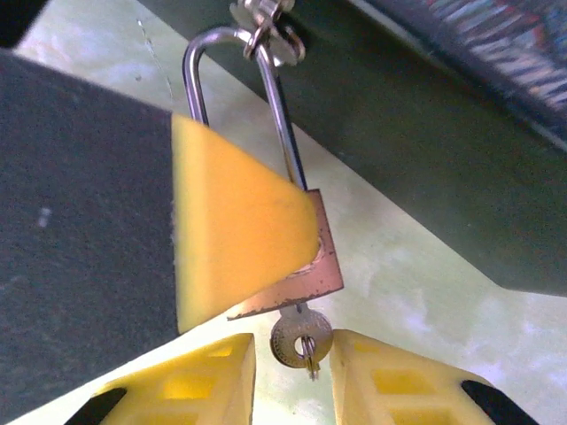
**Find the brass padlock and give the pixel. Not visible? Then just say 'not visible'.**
(321,260)

